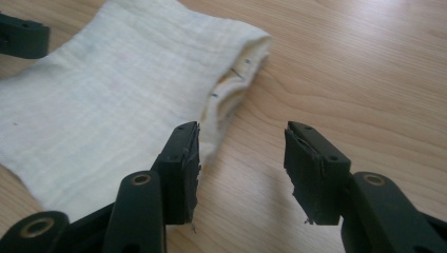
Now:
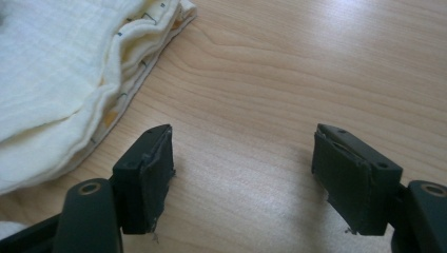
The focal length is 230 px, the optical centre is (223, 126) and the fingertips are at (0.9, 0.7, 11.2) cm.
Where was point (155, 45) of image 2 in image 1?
[239, 99]
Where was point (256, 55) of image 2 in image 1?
[331, 106]
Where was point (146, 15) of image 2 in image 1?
[232, 71]
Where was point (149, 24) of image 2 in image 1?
[238, 82]
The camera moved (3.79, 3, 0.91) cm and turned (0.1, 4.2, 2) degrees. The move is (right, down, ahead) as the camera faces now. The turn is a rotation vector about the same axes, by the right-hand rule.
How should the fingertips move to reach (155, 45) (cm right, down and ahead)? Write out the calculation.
Same point in image 1: (239, 99)
Lens distortion: small
Corrected for the turn = (239, 99) rotated by (-0.1, -4.2, -2) degrees = (221, 99)
Shift in x = 221 − 155 = 66 px
Pixels from centre = 221 − 223 = -2 px
Depth = (focal length × move right − pixels from centre × move ahead) ÷ shift = (230 × 3.79 − (-2) × 0.91) ÷ 66 = (871.7 − (-1.82)) ÷ 66 = 873.52 ÷ 66 = 13.2 cm
Right of the camera = (x − centre x) × depth ÷ focal length = (155 − 223) × 13.2 ÷ 230 = -3.9 cm
Down from the camera = (y − centre y) × depth ÷ focal length = (45 − 126) × 13.2 ÷ 230 = -4.6 cm
From the fingertips = (right, down, depth) − fingertips = (-3.9, -4.6, 13.2) − (0.9, 0.7, 11.2) = (-4.8, -5.3, 2.0) cm
If I closed now, would that point be between the fingertips? no
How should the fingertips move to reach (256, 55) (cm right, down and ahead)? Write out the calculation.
Same point in image 1: (331, 106)
Lens distortion: small
Corrected for the turn = (331, 106) rotated by (-0.1, -4.2, -2) degrees = (310, 104)
Shift in x = 310 − 256 = 54 px
Pixels from centre = 310 − 223 = 87 px
Depth = (focal length × move right − pixels from centre × move ahead) ÷ shift = (230 × 3.79 − 87 × 0.91) ÷ 54 = (871.7 − 79.17) ÷ 54 = 792.53 ÷ 54 = 14.7 cm
Right of the camera = (x − centre x) × depth ÷ focal length = (256 − 223) × 14.7 ÷ 230 = 2.1 cm
Down from the camera = (y − centre y) × depth ÷ focal length = (55 − 126) × 14.7 ÷ 230 = -4.5 cm
From the fingertips = (right, down, depth) − fingertips = (2.1, -4.5, 14.7) − (0.9, 0.7, 11.2) = (1.2, -5.2, 3.5) cm
If I closed now, would that point be between the fingertips? no
